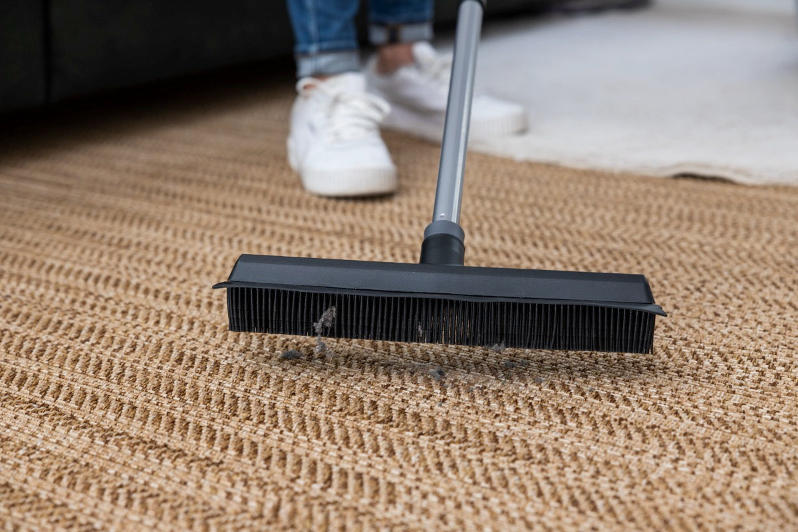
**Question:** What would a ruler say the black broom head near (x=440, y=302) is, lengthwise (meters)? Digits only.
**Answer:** 0.31

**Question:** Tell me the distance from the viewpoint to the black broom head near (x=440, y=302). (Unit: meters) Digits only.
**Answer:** 0.79

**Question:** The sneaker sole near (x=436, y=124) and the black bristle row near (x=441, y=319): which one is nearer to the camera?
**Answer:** black bristle row

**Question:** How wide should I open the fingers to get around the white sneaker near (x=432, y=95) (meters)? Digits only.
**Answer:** 0.10

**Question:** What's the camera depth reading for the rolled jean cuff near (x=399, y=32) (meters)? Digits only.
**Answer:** 1.35

